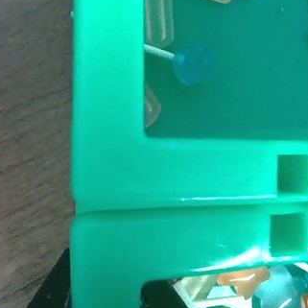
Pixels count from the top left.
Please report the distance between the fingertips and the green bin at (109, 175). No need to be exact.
5 cm
